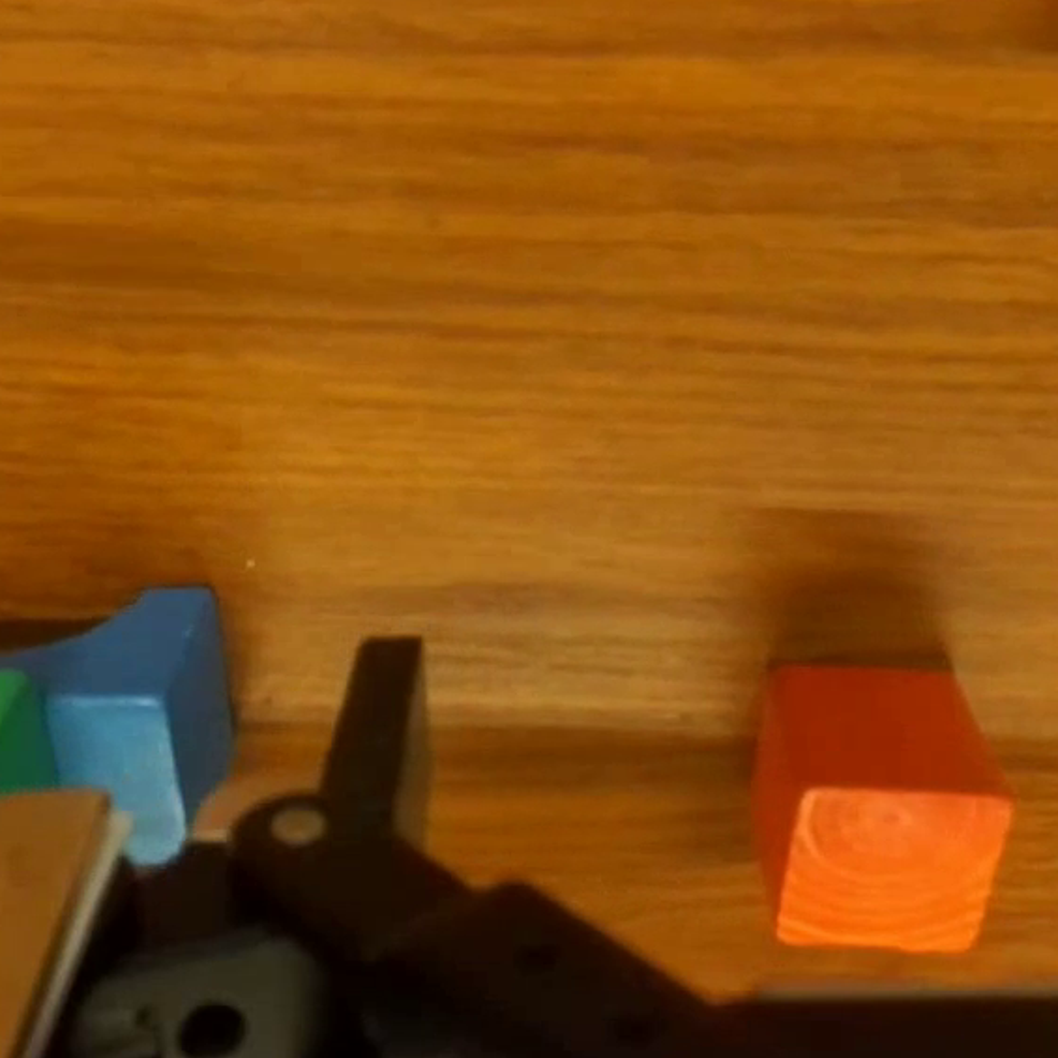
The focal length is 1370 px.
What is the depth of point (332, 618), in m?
0.213
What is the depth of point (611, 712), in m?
0.221
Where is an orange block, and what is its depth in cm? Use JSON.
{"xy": [882, 800], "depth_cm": 18.9}
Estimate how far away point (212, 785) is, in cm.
21.0
